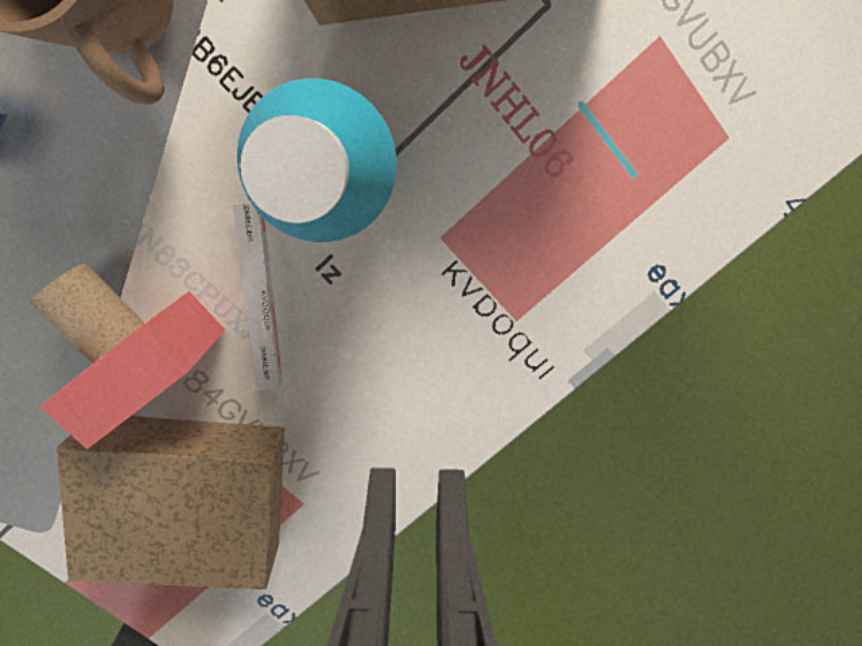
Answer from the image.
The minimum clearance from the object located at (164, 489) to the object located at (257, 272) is 0.032 meters.
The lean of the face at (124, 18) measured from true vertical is 3°.
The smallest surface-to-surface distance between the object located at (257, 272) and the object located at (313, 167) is 0.026 meters.
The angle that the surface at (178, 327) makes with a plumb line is 0°.
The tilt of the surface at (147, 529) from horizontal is 0°.
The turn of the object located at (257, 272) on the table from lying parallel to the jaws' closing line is 87°.
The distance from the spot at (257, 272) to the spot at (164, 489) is 0.145 meters.
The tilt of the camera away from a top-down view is 18°.
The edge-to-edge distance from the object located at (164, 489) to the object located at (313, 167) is 0.155 meters.
